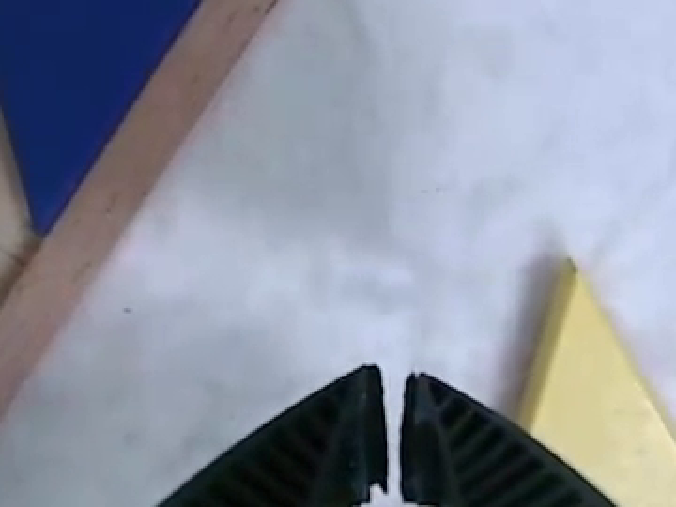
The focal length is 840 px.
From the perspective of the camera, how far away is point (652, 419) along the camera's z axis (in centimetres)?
13.8

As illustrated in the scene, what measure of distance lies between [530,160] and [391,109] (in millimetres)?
24

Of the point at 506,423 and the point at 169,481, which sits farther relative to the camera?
the point at 169,481

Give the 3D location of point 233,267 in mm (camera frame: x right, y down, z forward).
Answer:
(-18, 2, 147)

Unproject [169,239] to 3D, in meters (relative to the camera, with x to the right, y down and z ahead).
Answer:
(-0.028, -0.002, 0.147)

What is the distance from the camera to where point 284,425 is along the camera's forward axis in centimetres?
11.3

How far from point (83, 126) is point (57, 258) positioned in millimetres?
22

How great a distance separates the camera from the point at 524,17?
0.431ft

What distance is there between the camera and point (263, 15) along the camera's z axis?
0.420 ft

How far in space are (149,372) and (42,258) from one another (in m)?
0.03

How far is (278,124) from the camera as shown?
140 mm

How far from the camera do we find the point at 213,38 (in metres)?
0.13

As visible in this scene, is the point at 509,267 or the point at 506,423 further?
the point at 509,267

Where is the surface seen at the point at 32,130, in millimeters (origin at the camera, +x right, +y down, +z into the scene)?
(-47, -19, 139)

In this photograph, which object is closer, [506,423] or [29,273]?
[506,423]

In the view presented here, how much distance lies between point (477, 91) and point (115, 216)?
6.0cm

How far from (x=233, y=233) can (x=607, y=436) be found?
0.07 metres

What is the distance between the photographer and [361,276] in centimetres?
14.5

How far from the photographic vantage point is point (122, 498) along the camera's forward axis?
161 mm

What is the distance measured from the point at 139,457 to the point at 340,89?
2.98 inches

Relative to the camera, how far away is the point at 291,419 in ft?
0.37
